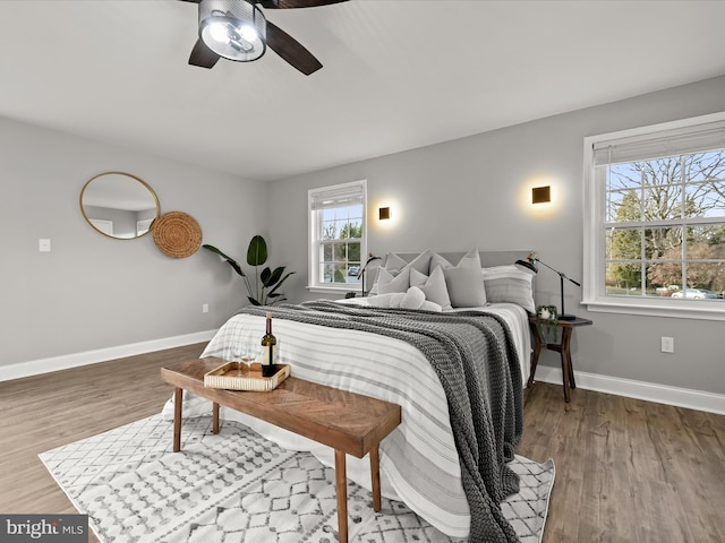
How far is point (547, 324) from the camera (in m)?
2.844
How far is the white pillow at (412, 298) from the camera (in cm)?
269.9
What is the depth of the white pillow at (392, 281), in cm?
318.0
